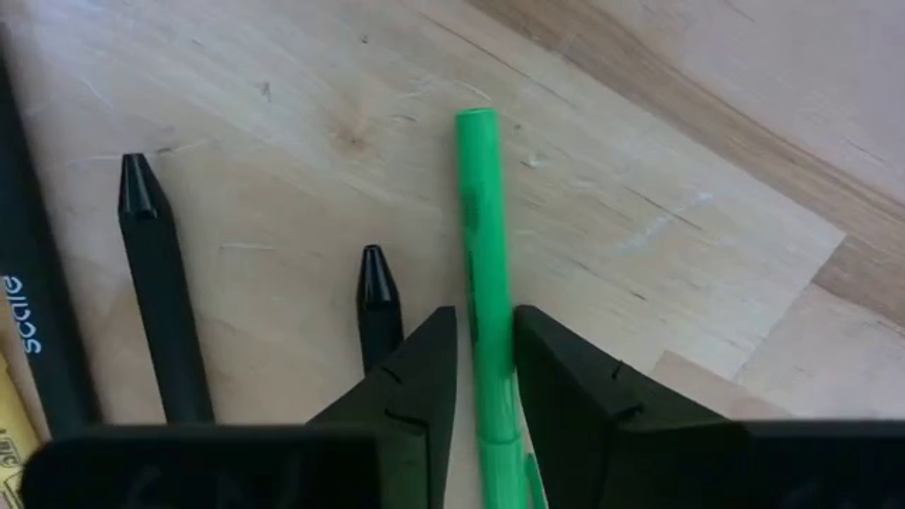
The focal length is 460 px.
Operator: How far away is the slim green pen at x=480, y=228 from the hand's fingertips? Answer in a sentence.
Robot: Measured from the fingertips, the slim green pen at x=480, y=228 is 2.7 cm away.
